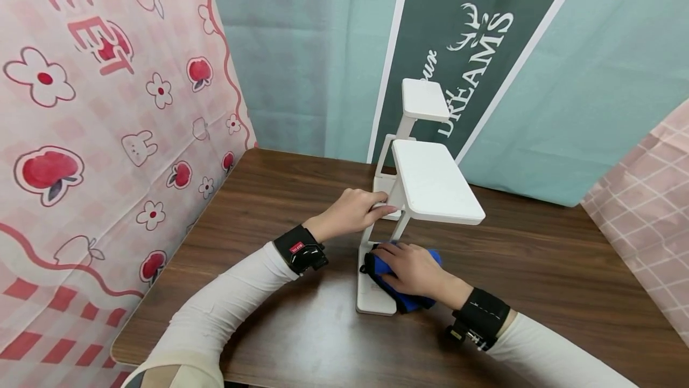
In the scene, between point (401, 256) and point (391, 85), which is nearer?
point (401, 256)

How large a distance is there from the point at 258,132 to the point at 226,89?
14.3cm

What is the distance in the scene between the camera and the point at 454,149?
0.68 meters

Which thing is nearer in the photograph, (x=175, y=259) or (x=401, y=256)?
(x=401, y=256)

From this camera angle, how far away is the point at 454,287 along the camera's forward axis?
384 millimetres

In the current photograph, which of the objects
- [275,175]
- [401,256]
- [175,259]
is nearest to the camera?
[401,256]

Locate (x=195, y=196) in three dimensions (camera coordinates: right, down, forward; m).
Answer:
(-0.346, 0.005, 0.599)

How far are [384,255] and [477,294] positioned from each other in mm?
155

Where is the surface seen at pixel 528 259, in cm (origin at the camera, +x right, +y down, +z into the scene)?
(43.0, 16.4, 56.4)

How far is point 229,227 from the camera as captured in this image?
56.2 centimetres

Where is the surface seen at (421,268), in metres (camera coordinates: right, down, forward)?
(0.136, 0.137, 0.412)

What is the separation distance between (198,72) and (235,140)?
0.748 feet

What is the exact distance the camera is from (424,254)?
1.454ft

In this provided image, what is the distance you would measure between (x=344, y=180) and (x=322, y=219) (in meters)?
0.32

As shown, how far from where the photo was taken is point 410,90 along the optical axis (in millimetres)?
439

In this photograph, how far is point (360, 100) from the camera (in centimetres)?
60.9

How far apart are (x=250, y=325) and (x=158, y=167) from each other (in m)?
0.36

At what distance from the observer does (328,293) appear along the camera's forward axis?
474 mm

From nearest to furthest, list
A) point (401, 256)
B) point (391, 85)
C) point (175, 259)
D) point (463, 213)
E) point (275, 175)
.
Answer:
point (463, 213), point (401, 256), point (175, 259), point (391, 85), point (275, 175)

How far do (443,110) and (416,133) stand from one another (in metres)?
0.18

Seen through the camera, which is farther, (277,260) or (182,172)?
(182,172)

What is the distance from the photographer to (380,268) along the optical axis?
45.0 cm

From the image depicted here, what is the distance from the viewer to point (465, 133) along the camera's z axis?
0.64 meters
